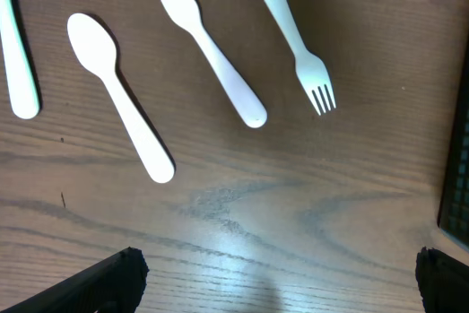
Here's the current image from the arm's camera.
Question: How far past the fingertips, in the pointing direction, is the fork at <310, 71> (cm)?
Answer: Approx. 19.9 centimeters.

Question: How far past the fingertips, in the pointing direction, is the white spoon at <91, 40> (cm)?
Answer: Approx. 20.5 centimeters.

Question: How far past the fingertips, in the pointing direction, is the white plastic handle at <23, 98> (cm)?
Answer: Approx. 18.0 centimeters.

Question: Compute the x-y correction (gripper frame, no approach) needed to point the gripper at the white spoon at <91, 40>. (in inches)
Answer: 6.5 inches left and 2.2 inches up.

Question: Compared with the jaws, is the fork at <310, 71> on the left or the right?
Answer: Right.

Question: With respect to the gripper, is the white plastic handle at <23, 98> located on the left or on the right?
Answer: Left.

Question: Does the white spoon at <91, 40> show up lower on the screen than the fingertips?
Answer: No.

